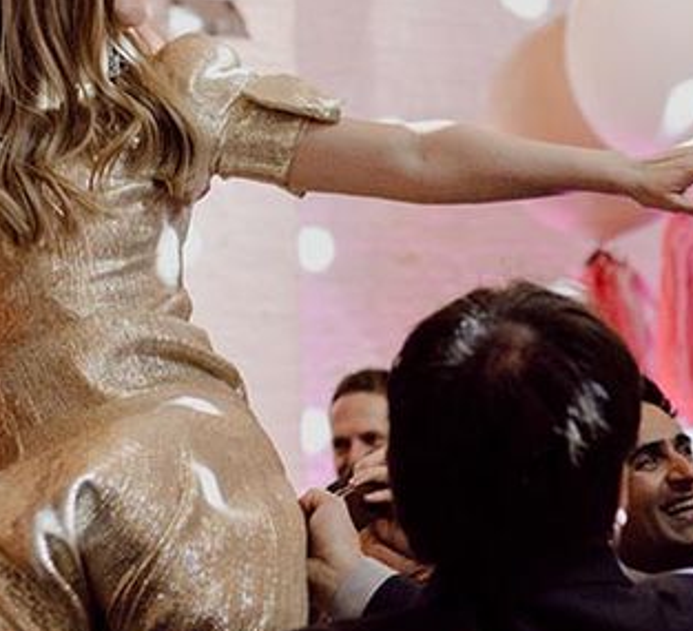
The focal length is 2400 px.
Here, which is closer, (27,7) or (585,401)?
(585,401)

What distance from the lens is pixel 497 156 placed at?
2233 mm

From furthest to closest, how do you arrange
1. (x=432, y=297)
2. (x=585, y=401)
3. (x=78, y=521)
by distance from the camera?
(x=432, y=297) → (x=78, y=521) → (x=585, y=401)

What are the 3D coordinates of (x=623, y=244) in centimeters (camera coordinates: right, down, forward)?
(80, -20, 690)

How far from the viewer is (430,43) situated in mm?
6622

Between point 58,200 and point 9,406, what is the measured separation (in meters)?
0.20

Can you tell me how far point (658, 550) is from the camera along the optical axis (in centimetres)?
352

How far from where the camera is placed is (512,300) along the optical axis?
1.71m

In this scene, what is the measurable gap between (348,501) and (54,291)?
17.8 inches

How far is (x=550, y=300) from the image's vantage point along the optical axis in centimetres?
172

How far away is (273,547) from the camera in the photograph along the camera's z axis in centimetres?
213

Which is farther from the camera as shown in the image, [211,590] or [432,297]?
[432,297]

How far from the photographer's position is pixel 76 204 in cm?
220

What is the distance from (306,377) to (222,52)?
13.5 feet

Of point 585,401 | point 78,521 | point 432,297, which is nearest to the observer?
point 585,401

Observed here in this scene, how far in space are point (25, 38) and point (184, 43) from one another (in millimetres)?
175

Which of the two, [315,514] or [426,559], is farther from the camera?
[315,514]

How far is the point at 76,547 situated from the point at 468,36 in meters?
4.76

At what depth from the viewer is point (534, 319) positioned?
1.70 metres

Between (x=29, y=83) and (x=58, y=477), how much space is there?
14.9 inches

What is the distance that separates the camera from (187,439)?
7.02 feet

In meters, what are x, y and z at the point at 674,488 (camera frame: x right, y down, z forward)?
(0.48, 0.25, 3.53)

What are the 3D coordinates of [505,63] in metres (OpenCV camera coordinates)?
(0.41, -0.65, 6.15)
